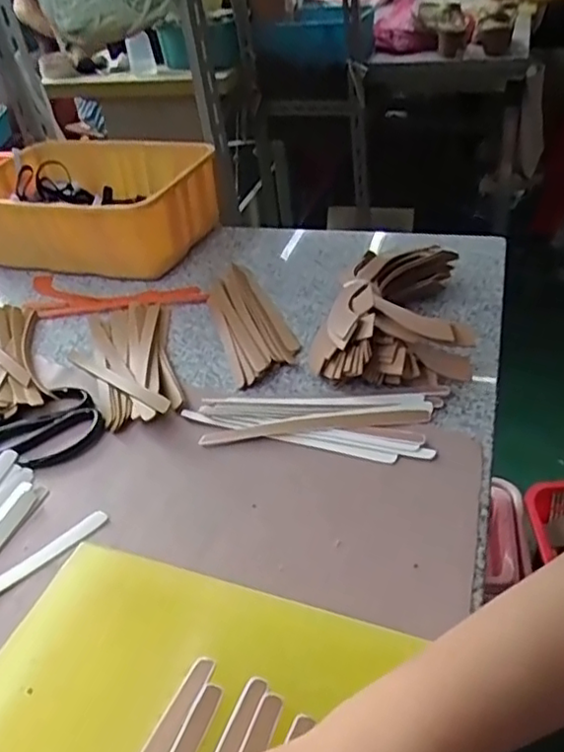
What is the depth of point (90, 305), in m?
0.777
